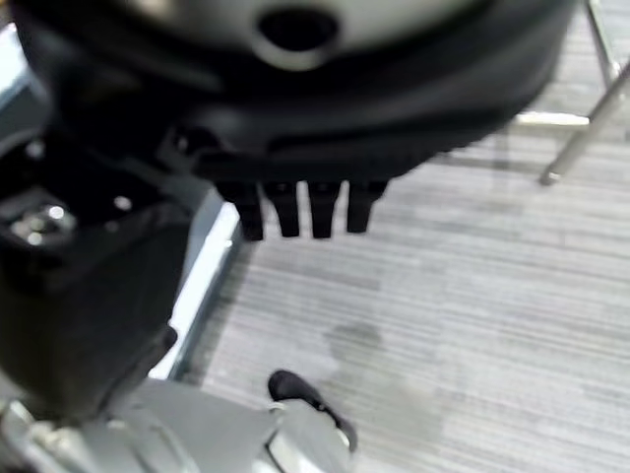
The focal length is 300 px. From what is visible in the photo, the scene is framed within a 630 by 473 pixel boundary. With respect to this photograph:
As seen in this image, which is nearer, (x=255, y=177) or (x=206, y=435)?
(x=255, y=177)

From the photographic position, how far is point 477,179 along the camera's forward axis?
2.281ft

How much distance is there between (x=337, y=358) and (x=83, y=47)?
1.940 ft

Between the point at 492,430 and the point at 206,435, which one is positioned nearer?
the point at 206,435

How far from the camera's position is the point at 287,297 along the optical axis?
65.7 centimetres

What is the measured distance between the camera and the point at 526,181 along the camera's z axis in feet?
2.19

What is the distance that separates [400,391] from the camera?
1.752ft

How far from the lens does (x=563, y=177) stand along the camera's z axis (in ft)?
2.14

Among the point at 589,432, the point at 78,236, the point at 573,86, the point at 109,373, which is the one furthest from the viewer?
the point at 573,86

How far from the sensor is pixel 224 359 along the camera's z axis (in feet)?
2.03

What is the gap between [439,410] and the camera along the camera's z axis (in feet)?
1.68

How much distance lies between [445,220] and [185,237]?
682 mm

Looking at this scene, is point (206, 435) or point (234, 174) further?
point (206, 435)

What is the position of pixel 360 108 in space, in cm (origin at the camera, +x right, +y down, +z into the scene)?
(0.7, -2.1, 4.5)

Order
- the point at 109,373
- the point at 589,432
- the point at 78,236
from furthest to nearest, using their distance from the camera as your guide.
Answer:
the point at 589,432 > the point at 109,373 > the point at 78,236

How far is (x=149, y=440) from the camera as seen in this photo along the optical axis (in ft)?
0.43

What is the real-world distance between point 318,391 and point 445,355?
0.25 meters

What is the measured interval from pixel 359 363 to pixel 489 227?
401 mm

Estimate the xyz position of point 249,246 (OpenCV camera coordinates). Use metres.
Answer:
(-0.160, 0.000, 0.745)

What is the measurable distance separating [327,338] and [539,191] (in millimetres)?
564

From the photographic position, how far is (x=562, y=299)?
54.9 cm

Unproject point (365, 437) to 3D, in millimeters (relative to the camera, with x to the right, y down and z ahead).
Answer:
(91, 328, 512)

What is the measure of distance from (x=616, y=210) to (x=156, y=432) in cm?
84.7
